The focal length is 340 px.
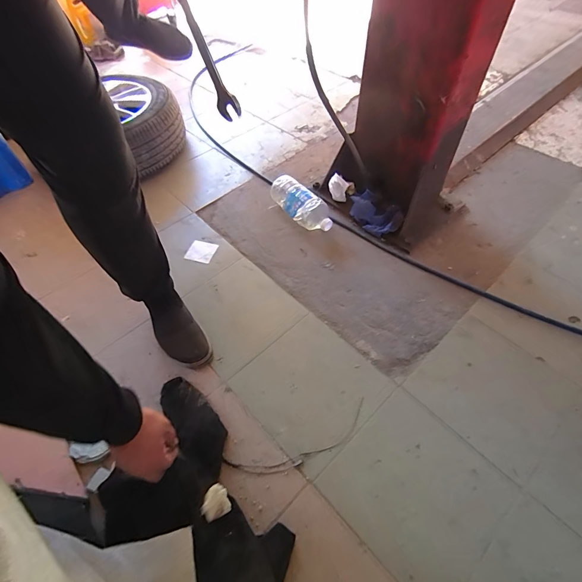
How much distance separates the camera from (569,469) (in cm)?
70.9

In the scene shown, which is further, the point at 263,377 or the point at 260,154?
the point at 260,154

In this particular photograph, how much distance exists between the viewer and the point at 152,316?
88.8 centimetres

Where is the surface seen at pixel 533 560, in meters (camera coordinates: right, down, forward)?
(0.445, 0.496, 0.617)

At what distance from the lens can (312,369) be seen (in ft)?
2.748

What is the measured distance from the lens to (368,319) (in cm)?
92.0

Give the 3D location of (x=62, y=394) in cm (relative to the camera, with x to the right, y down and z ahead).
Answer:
(-24.4, 11.0, 35.8)

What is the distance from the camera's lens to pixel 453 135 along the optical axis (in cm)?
100.9

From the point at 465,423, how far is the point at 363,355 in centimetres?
27.0

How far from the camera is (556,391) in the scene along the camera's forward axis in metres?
0.807

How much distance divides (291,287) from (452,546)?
69.0 cm

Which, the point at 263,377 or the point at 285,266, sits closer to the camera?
the point at 263,377

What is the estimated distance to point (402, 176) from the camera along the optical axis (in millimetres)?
1016

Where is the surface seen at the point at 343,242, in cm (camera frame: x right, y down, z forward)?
(17.1, -15.9, 109.1)

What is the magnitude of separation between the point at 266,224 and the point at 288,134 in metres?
0.570

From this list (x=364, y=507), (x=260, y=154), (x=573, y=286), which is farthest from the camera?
(x=260, y=154)

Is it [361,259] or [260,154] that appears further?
[260,154]

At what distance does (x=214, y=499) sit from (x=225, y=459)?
8.5 centimetres

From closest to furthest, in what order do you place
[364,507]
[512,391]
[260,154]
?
[364,507], [512,391], [260,154]

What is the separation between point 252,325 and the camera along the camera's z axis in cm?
93.6

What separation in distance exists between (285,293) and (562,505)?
762 mm

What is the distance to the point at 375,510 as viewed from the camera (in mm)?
672

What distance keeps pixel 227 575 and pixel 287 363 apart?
1.400ft
